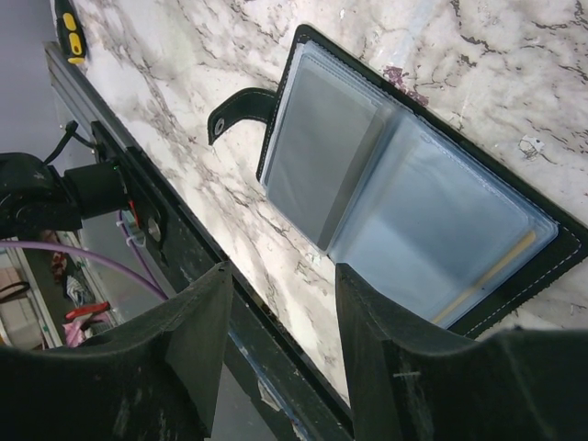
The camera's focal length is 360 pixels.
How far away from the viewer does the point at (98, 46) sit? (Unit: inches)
15.5 inches, roughly.
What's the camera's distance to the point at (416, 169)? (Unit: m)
It's 0.150 metres away.
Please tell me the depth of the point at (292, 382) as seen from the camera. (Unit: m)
Estimated at 0.316 metres.
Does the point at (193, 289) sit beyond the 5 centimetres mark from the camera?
yes
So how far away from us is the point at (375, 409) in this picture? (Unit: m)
0.072 metres or so.
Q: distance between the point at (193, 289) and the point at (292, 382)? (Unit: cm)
The distance is about 24.0 centimetres.
